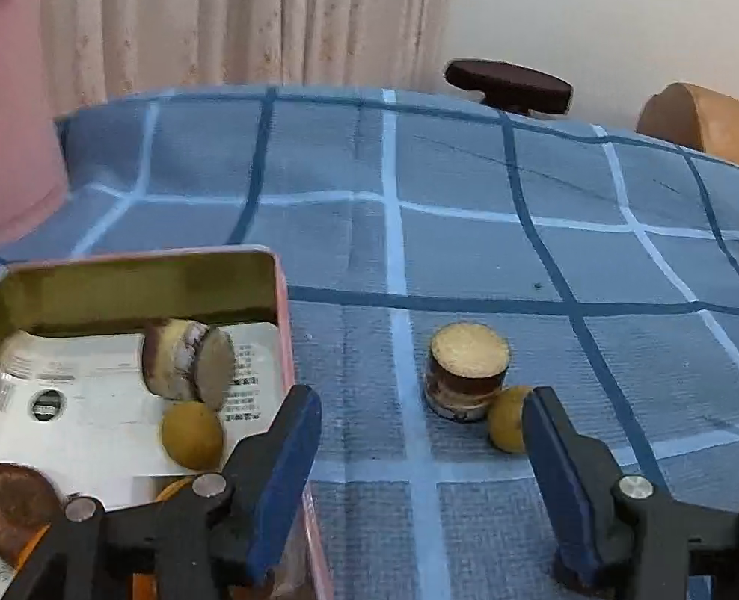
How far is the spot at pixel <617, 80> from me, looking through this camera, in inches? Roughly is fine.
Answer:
The camera is 78 in from the spot at pixel <617, 80>.
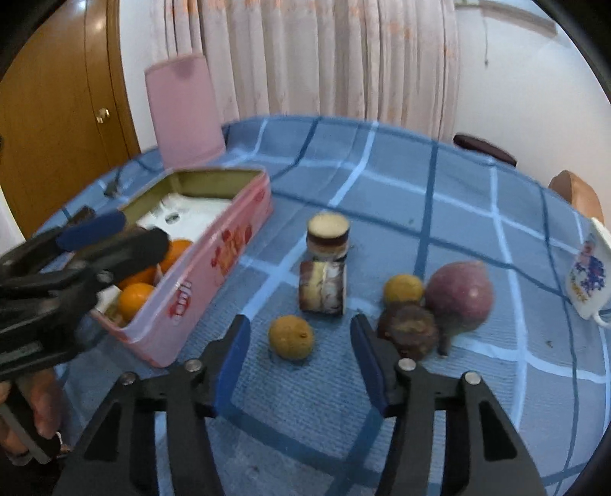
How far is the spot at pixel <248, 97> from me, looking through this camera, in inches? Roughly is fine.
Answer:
The camera is 34 in from the spot at pixel <248, 97>.
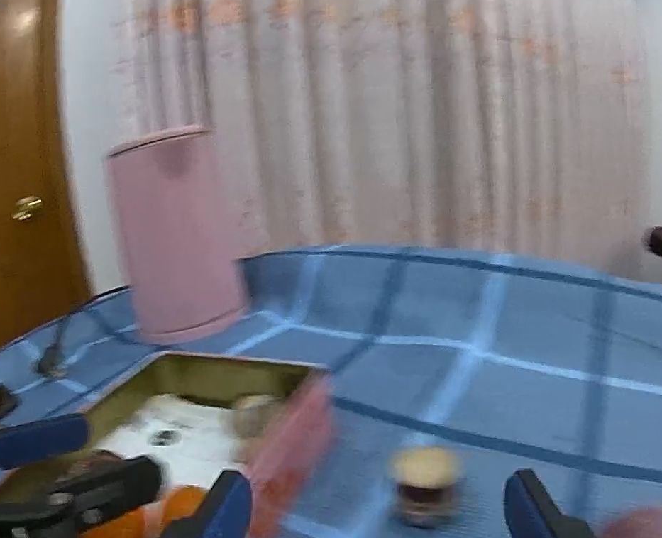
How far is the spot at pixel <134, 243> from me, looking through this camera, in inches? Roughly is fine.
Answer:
The camera is 17 in from the spot at pixel <134, 243>.
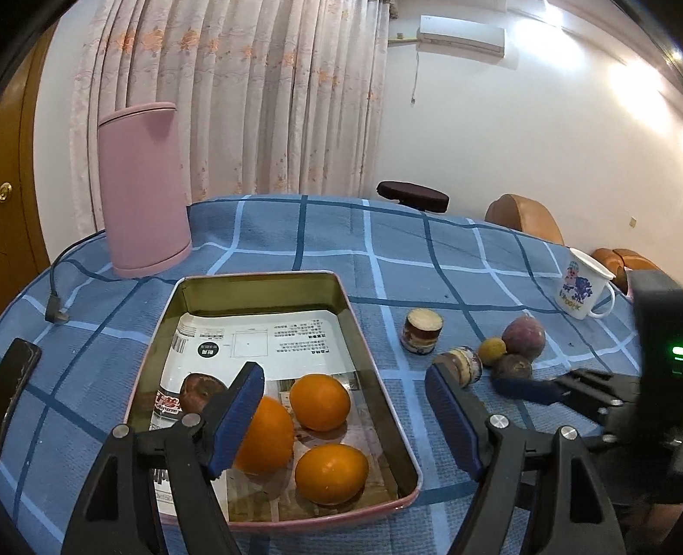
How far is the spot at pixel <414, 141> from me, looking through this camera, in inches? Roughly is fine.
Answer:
The camera is 89 in from the spot at pixel <414, 141>.
